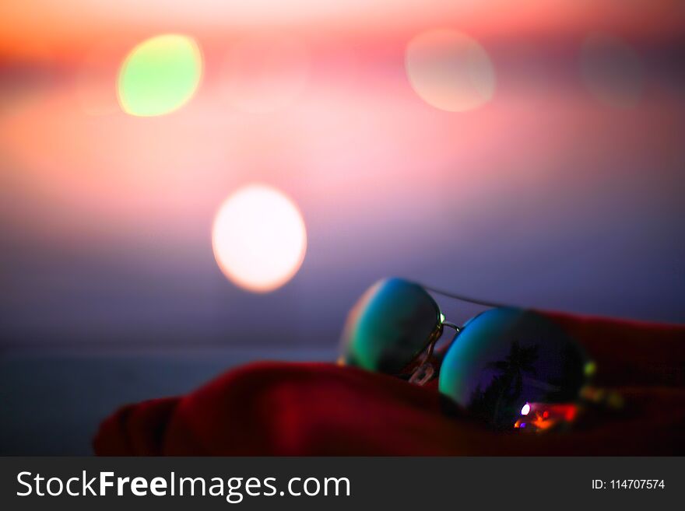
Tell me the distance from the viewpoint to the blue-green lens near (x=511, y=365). I'd estimate 30.5 centimetres.
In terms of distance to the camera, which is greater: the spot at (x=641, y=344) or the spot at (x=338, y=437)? That's the spot at (x=641, y=344).
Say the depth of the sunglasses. 31.1 centimetres, roughly.
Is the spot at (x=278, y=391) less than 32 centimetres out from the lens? Yes
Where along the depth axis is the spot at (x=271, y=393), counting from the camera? Somewhere near 25.5 centimetres.
